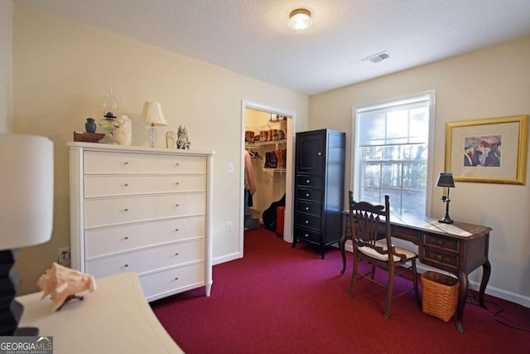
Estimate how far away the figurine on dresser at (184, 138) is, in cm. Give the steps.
Edges: (184, 126), (183, 149)
Real size ≈ 22.8 cm
Apparent size = √((184 − 183)² + (149 − 126)²) = 23 px
Focal length ≈ 240 px
Distance from the camera = focal length × real size ÷ apparent size = 240 × 22.8 ÷ 23 = 237.9 cm
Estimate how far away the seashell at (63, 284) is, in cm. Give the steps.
Edges: (51, 310), (95, 280)
Real size ≈ 18.8 cm
Apparent size = √((95 − 51)² + (310 − 280)²) = 53 px
Distance from the camera = focal length × real size ÷ apparent size = 240 × 18.8 ÷ 53 = 85.1 cm
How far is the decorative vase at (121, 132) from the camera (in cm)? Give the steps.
Edges: (123, 114), (123, 145)
Real size ≈ 25.5 cm
Apparent size = 145 − 114 = 31 px
Distance from the camera = focal length × real size ÷ apparent size = 240 × 25.5 ÷ 31 = 197.4 cm
